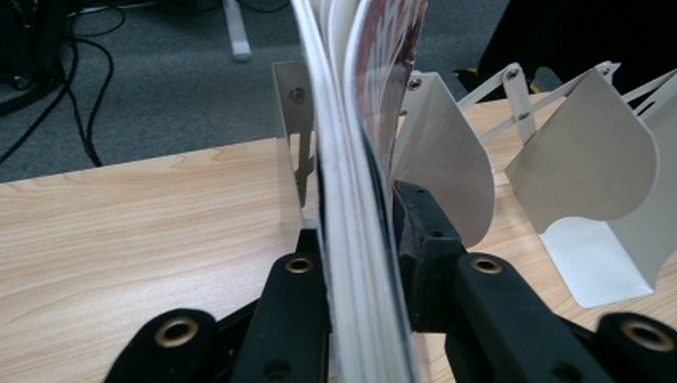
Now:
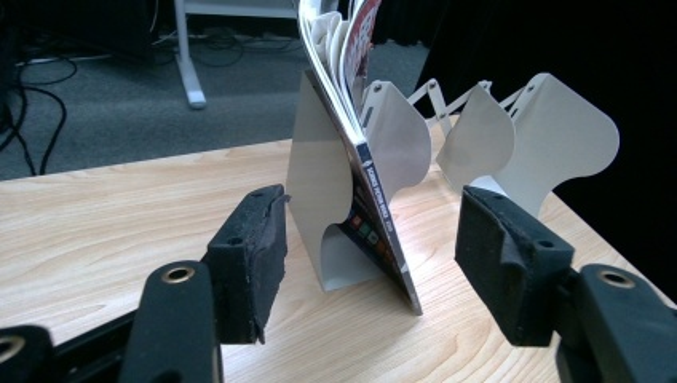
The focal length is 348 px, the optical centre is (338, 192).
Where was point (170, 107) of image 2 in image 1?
[213, 60]
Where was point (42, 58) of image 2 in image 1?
[93, 7]
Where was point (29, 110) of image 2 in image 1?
[79, 64]
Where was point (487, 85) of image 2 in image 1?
[611, 69]
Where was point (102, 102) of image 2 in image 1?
[148, 55]
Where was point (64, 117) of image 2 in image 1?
[111, 71]
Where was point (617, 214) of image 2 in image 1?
out of view
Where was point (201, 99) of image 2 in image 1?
[246, 51]
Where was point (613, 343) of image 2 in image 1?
on the gripper
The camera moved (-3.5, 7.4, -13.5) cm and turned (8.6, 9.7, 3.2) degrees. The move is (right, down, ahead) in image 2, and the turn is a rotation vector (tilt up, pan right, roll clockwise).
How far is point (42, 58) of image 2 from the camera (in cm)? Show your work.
In image 1: (93, 7)
Lens distortion: small
Without the rotation = (93, 7) rotated by (-8.6, -9.7, -3.2) degrees = (4, 64)
Parallax in x = 4 − 42 = -38 px
Pixels from centre = 4 − 338 = -334 px
Depth = (focal length × move right − pixels from centre × move ahead) / parallax = (348 × (-3.5) − (-334) × (-13.5)) / (-38) = (-1218 − 4509) / (-38) = -5727 / (-38) = 150.7 cm
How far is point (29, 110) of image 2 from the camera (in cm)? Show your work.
In image 1: (79, 64)
Lens distortion: small
Without the rotation = (79, 64) rotated by (-8.6, -9.7, -3.2) degrees = (-18, 123)
Parallax in x = -18 − 29 = -47 px
Pixels from centre = -18 − 338 = -356 px
Depth = (focal length × move right − pixels from centre × move ahead) / parallax = (348 × (-3.5) − (-356) × (-13.5)) / (-47) = (-1218 − 4806) / (-47) = -6024 / (-47) = 128.2 cm
